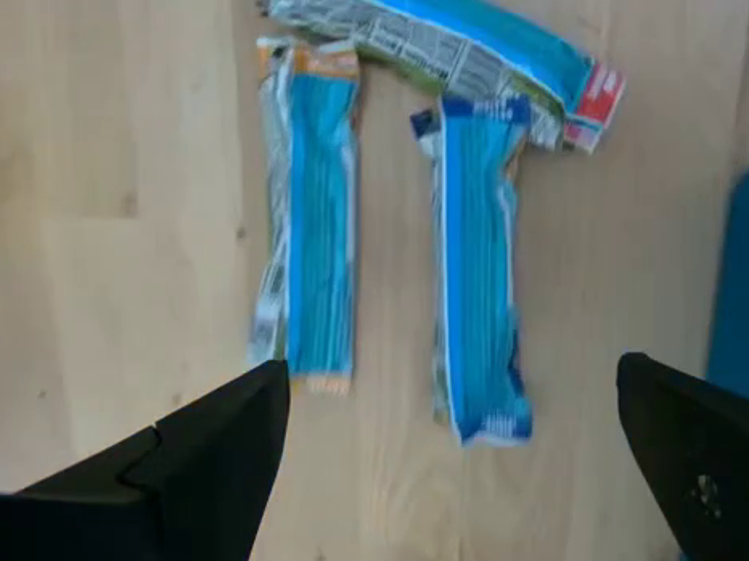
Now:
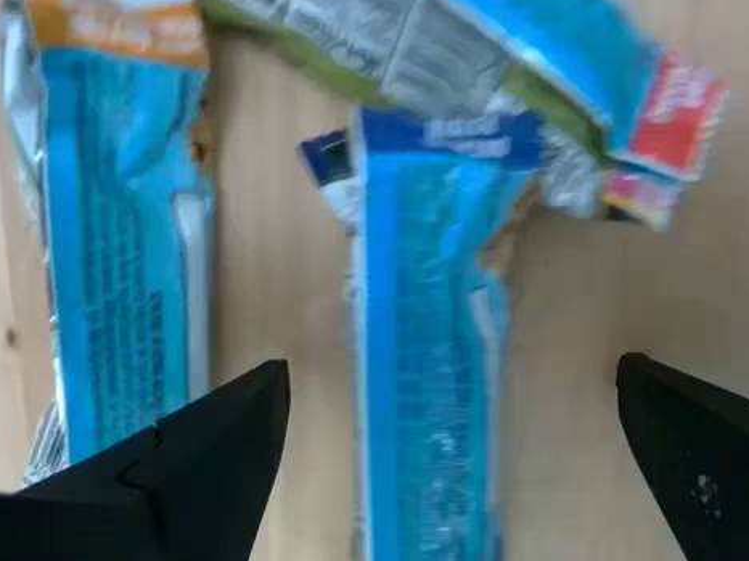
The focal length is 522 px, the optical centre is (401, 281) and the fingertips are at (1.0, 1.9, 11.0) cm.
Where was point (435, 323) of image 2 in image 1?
[480, 203]
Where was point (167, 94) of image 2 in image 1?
[342, 94]
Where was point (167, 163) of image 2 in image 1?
[338, 129]
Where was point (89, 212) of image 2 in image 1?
[306, 154]
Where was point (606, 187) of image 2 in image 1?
[563, 133]
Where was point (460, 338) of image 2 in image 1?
[492, 211]
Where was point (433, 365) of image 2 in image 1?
[479, 225]
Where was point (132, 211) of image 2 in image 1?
[324, 154]
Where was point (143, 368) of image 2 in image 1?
[325, 237]
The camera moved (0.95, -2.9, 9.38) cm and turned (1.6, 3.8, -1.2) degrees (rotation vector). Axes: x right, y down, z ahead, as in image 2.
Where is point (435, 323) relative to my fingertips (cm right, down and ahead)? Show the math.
Match in image 1: (480, 203)
Lens distortion: small
Without the rotation = (480, 203) rotated by (-1.6, -3.8, 1.2) degrees = (446, 220)
Parallax in y = 220 − 323 = -103 px
Pixels from centre = 220 − 281 = -61 px
Depth = (focal length × move down − pixels from centre × move ahead) ÷ parallax = (522 × (-2.9) − (-61) × 9.38) ÷ (-103) = (-1513.8 − (-572.18)) ÷ (-103) = -941.62 ÷ (-103) = 9.1 cm
Right of the camera = (x − centre x) × depth ÷ focal length = (435 − 401) × 9.1 ÷ 522 = 0.6 cm
Down from the camera = (y − centre y) × depth ÷ focal length = (323 − 281) × 9.1 ÷ 522 = 0.7 cm
Offset = (right, down, depth) − fingertips = (0.6, 0.7, 9.1) − (1.0, 1.9, 11.0) = (-0.4, -1.2, -1.9) cm
Between the fingers? maybe
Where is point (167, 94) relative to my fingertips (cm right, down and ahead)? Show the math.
Match in image 1: (342, 94)
Lens distortion: small
Without the rotation = (342, 94) rotated by (-1.6, -3.8, 1.2) degrees = (311, 107)
Parallax in x = 311 − 167 = 144 px
Pixels from centre = 311 − 401 = -90 px
Depth = (focal length × move right − pixels from centre × move ahead) ÷ parallax = (522 × 0.95 − (-90) × 9.38) ÷ 144 = (495.9 − (-844.2)) ÷ 144 = 1340.1 ÷ 144 = 9.3 cm
Right of the camera = (x − centre x) × depth ÷ focal length = (167 − 401) × 9.3 ÷ 522 = -4.2 cm
Down from the camera = (y − centre y) × depth ÷ focal length = (94 − 281) × 9.3 ÷ 522 = -3.3 cm
Offset = (right, down, depth) − fingertips = (-4.2, -3.3, 9.3) − (1.0, 1.9, 11.0) = (-5.2, -5.2, -1.7) cm
Between the fingers? no
